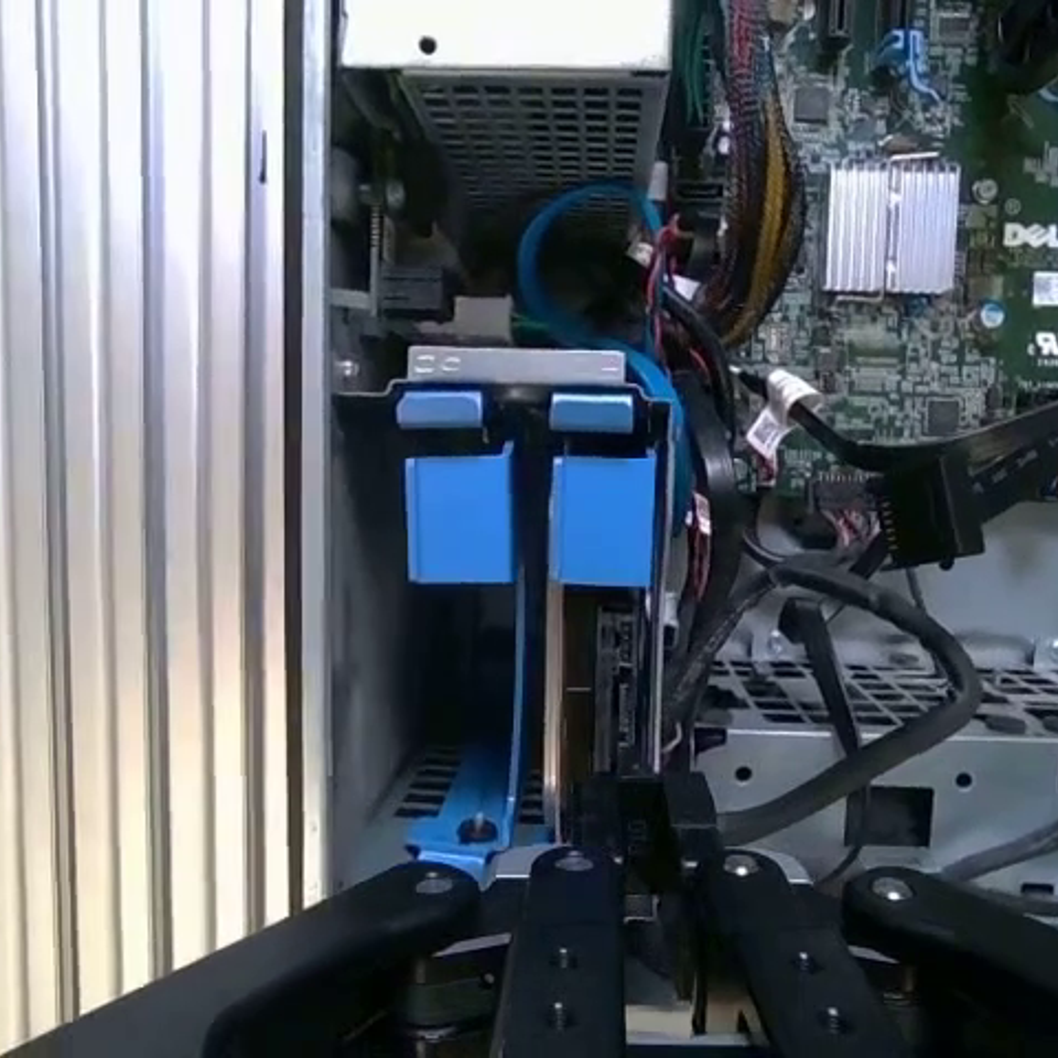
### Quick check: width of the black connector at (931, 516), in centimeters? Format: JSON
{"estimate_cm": 1.4}

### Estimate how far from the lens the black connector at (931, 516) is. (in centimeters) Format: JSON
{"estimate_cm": 11.9}

